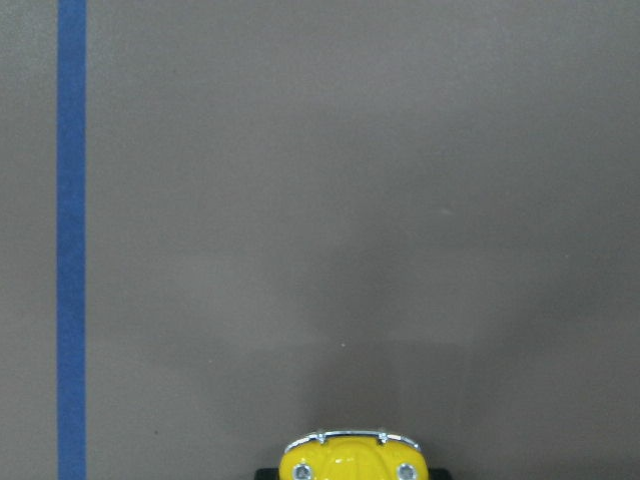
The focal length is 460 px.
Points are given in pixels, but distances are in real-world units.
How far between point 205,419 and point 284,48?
141 millimetres

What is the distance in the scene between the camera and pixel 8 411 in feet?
0.554

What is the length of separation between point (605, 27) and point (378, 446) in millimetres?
177

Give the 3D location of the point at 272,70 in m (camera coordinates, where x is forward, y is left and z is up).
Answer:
(0.174, 0.018, 0.063)

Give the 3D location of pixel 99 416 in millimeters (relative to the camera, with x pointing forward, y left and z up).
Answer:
(170, 81, -65)

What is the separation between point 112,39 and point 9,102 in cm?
4.4

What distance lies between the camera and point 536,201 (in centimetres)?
17.8

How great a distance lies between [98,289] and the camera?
170 millimetres

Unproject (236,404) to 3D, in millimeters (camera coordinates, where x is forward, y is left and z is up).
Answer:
(172, 31, -61)

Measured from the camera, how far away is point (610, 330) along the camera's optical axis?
0.179 meters

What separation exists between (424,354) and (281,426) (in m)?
0.060

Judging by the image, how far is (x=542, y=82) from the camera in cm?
17.9

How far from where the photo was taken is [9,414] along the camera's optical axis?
6.64 inches

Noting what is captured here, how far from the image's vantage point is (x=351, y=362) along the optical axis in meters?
0.175

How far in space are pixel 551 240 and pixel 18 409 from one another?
20.9cm

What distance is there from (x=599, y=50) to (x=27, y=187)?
22.2 cm

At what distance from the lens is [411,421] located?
6.91 inches

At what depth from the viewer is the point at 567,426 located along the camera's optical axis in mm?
178
